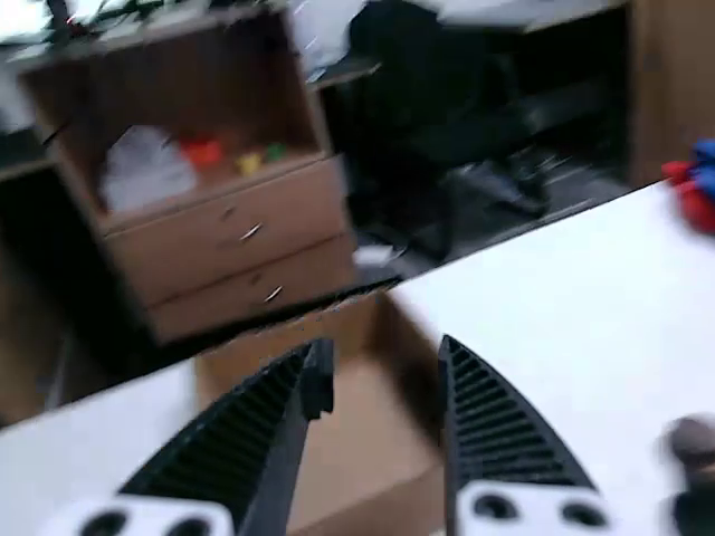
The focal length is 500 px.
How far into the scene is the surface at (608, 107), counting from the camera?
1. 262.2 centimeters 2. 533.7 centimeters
1.
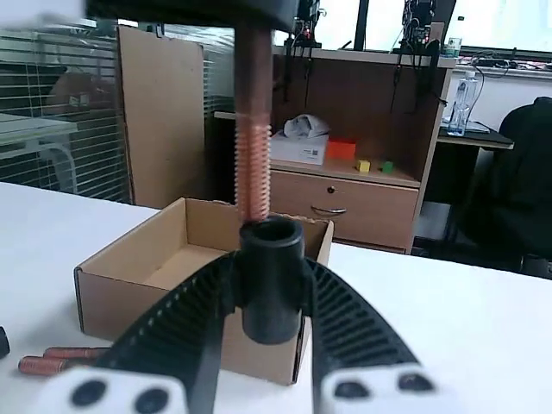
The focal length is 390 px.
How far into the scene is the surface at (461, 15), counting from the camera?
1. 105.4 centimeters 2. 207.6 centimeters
2.
